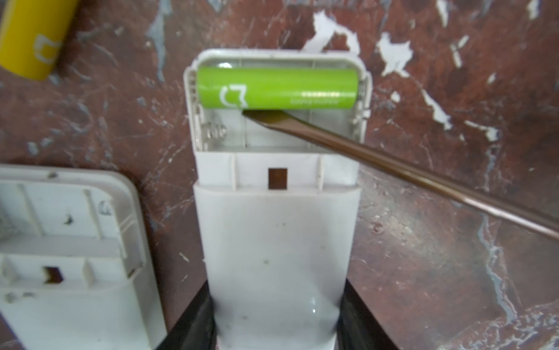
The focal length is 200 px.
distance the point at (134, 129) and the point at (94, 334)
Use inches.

~3.1 in.

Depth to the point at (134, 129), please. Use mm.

~70 mm.

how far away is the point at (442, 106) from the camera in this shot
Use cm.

~6.9 cm.

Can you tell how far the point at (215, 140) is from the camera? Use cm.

~6.5 cm.

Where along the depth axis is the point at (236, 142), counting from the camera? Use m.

~0.065 m.

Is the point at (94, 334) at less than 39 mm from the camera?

No.

